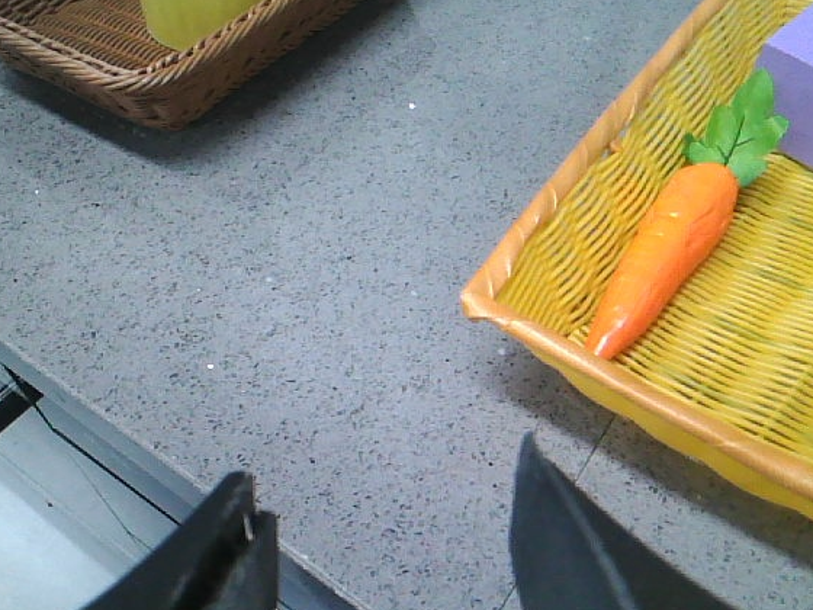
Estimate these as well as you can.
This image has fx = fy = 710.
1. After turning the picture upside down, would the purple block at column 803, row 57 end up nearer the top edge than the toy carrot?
No
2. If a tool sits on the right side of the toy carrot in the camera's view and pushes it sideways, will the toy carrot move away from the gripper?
No
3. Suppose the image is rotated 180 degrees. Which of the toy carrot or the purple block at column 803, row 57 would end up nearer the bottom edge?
The purple block
